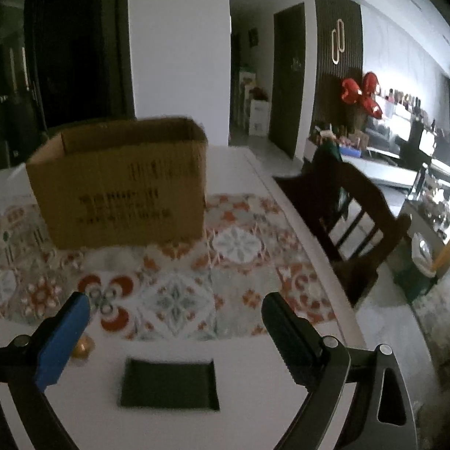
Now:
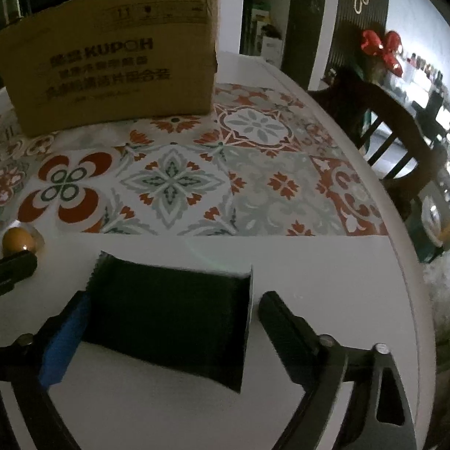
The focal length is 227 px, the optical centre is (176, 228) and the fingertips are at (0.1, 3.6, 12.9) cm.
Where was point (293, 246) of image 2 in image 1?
[254, 343]
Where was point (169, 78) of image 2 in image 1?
[171, 216]
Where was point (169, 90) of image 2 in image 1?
[171, 225]
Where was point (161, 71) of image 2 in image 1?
[165, 211]
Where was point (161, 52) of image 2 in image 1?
[164, 199]
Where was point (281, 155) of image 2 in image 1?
[253, 272]
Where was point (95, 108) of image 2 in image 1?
[114, 234]
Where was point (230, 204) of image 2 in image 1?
[214, 317]
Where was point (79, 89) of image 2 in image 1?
[103, 221]
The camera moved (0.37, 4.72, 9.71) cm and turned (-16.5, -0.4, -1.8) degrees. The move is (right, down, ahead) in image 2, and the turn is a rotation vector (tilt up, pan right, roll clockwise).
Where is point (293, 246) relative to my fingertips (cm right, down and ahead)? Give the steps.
In image 1: (254, 343)
Lens distortion: large, but it has little effect on this depth
With the camera's turn undone = (254, 343) rotated by (16.5, 0.4, 1.8) degrees = (246, 272)
Shift in x = 246 - 293 = -47 px
Pixels from centre = 246 - 176 = 70 px
Depth = (focal length * move right - pixels from centre * move ahead) / shift = (227 * 0.37 - 70 * 9.71) / (-47) = (83.99 - 679.7) / (-47) = -595.71 / (-47) = 12.7 cm
Right of the camera: about 7.2 cm
Down from the camera: about 1.1 cm
From the fingertips = (right, down, depth) - fingertips = (7.2, 1.1, 12.7) - (0.1, 3.6, 12.9) = (7.1, -2.5, -0.2) cm
Between the fingers? no
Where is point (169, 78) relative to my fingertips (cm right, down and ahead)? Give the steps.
In image 1: (171, 216)
Lens distortion: too large to triangulate
Estimated depth: about 18.7 cm
Right of the camera: about -0.6 cm
Down from the camera: about -14.6 cm
From the fingertips = (right, down, depth) - fingertips = (-0.6, -14.6, 18.7) - (0.1, 3.6, 12.9) = (-0.7, -18.2, 5.8) cm
Between the fingers? no
